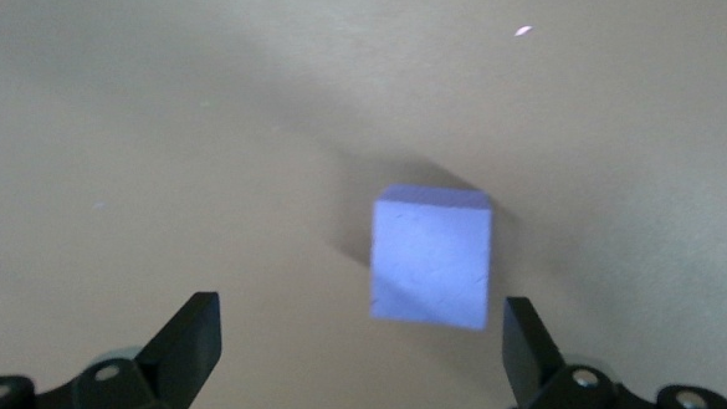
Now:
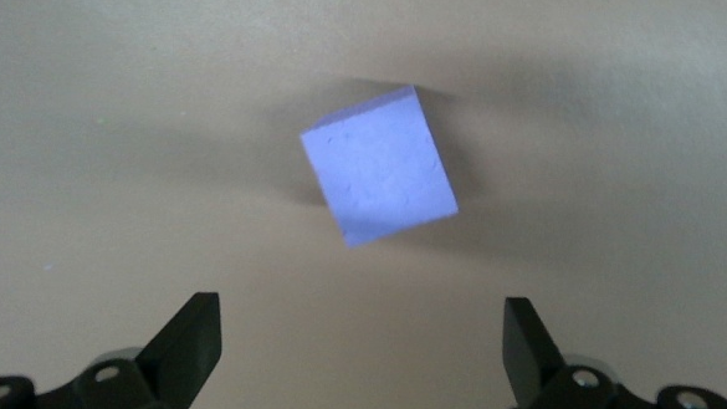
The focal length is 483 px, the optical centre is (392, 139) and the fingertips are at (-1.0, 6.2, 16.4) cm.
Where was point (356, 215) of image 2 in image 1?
[392, 291]
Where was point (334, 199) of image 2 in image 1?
[379, 268]
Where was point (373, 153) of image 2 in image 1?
[431, 244]
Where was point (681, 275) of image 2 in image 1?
out of view
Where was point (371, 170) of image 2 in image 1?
[423, 258]
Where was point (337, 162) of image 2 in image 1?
[397, 237]
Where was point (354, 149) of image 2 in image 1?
[416, 233]
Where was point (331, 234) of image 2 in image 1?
[354, 290]
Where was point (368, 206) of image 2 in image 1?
[406, 288]
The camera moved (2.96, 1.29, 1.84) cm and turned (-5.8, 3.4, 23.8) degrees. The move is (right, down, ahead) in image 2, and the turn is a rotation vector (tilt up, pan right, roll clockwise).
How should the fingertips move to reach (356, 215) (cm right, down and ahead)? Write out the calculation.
Same point in image 1: (392, 291)
Lens distortion: small
With the camera's turn undone = (392, 291) rotated by (5.8, -3.4, -23.8) degrees = (414, 233)
Shift in x = 414 - 356 = 58 px
Pixels from centre = 414 - 392 = 22 px
Depth = (focal length * move right - pixels from centre * move ahead) / shift = (483 * 2.96 - 22 * 1.84) / 58 = (1429.68 - 40.48) / 58 = 1389.2 / 58 = 24.0 cm
Right of the camera = (x - centre x) * depth / focal length = (356 - 392) * 24.0 / 483 = -1.8 cm
Down from the camera = (y - centre y) * depth / focal length = (215 - 139) * 24.0 / 483 = 3.8 cm
From the fingertips = (right, down, depth) - fingertips = (-1.8, 3.8, 24.0) - (-1.0, 6.2, 16.4) = (-0.8, -2.4, 7.6) cm
Would closing now pinch that exact spot? no
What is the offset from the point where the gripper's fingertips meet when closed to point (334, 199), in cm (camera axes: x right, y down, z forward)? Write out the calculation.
Same point in image 1: (379, 268)
Lens distortion: small
With the camera's turn undone = (379, 268) rotated by (5.8, -3.4, -23.8) degrees = (394, 218)
Shift in x = 394 - 334 = 60 px
Pixels from centre = 394 - 392 = 2 px
Depth = (focal length * move right - pixels from centre * move ahead) / shift = (483 * 2.96 - 2 * 1.84) / 60 = (1429.68 - 3.68) / 60 = 1426 / 60 = 23.8 cm
Right of the camera = (x - centre x) * depth / focal length = (334 - 392) * 23.8 / 483 = -2.9 cm
Down from the camera = (y - centre y) * depth / focal length = (199 - 139) * 23.8 / 483 = 3.0 cm
From the fingertips = (right, down, depth) - fingertips = (-2.9, 3.0, 23.8) - (-1.0, 6.2, 16.4) = (-1.9, -3.2, 7.4) cm
Would closing now pinch that exact spot? no
